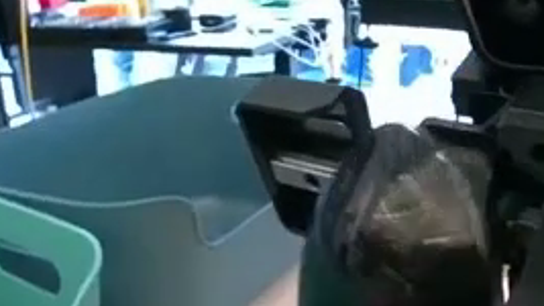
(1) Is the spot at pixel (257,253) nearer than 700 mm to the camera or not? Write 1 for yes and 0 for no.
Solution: 1
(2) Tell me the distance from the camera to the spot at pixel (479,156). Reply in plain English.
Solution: I'd estimate 150 mm.
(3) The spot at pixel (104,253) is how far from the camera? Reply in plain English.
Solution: The camera is 348 mm from the spot at pixel (104,253).
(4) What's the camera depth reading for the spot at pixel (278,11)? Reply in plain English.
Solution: Looks like 2399 mm.
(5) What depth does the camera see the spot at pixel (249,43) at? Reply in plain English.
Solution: The depth is 1980 mm.
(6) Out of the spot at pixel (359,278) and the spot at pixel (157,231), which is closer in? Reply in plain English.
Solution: The spot at pixel (359,278) is nearer the lens.
